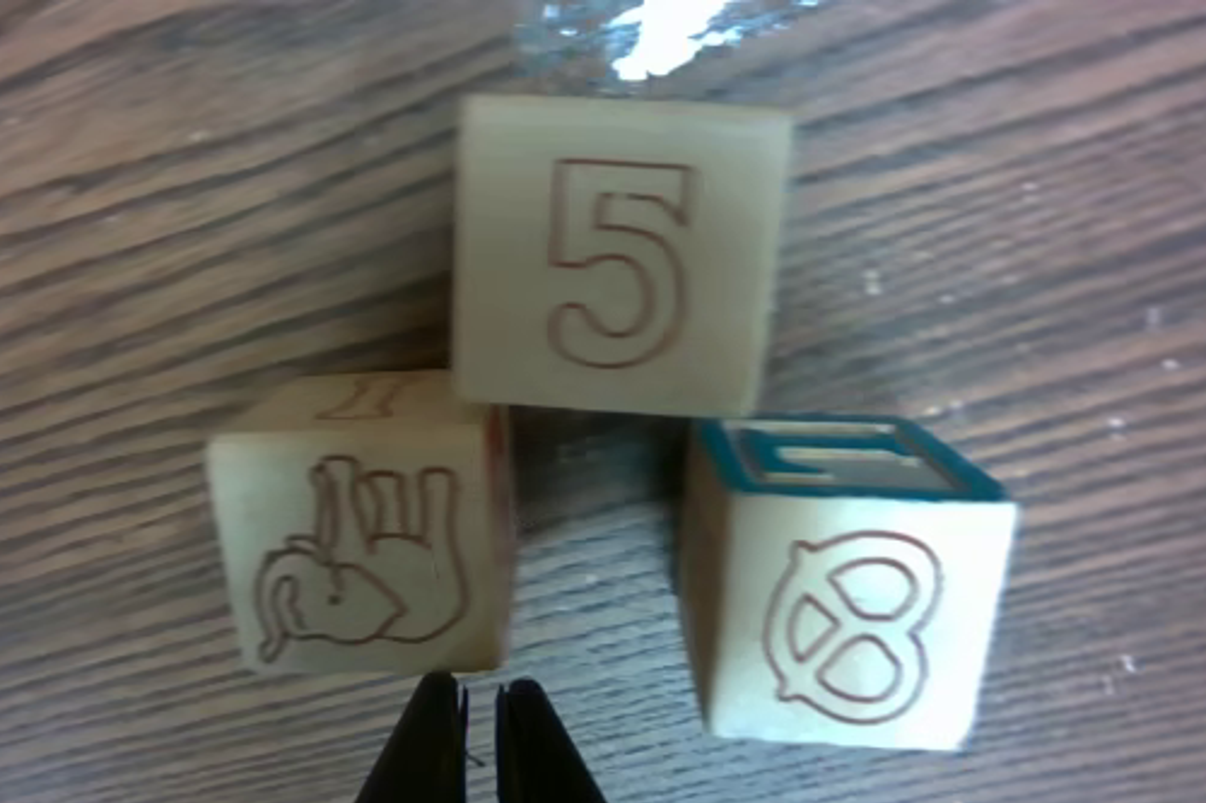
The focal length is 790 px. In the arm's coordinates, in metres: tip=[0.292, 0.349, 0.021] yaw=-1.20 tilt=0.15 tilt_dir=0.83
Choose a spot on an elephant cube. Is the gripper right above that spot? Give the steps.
Elephant cube: pixel (360, 493)
Spot straight below the gripper: (512, 609)
Error right in the image ≈ -0.015 m
Error up in the image ≈ 0.030 m
Image right, in the arm's axes = (cos(yaw), sin(yaw)) = (cos(-1.20), sin(-1.20)) = (0.362, -0.932)
Image up, in the arm's axes = (-sin(yaw), cos(yaw)) = (0.932, 0.362)
Move = error right × image right + error up × image up = -0.015 × (0.362, -0.932) + 0.030 × (0.932, 0.362) = (0.023, 0.025) m
Target = tip + move = (0.292, 0.349) + (0.023, 0.025) = (0.315, 0.374) m
Length of the move = √(0.023² + 0.025²) = 0.034 m
Lined up (within 0.02 m)? 0.034 ≥ 0.02, so no
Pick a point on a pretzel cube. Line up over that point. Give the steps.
Pretzel cube: pixel (850, 522)
Spot straight below the gripper: (512, 609)
Error right in the image ≈ 0.036 m
Error up in the image ≈ 0.029 m
Image right, in the arm's axes = (cos(yaw), sin(yaw)) = (cos(-1.20), sin(-1.20)) = (0.362, -0.932)
Image up, in the arm's axes = (-sin(yaw), cos(yaw)) = (0.932, 0.362)
Move = error right × image right + error up × image up = 0.036 × (0.362, -0.932) + 0.029 × (0.932, 0.362) = (0.040, -0.023) m
Target = tip + move = (0.292, 0.349) + (0.040, -0.023) = (0.332, 0.326) m
Length of the move = √(0.040² + (-0.023)²) = 0.046 m
Lined up before the move (within 0.02 m)? 0.046 ≥ 0.02, so no
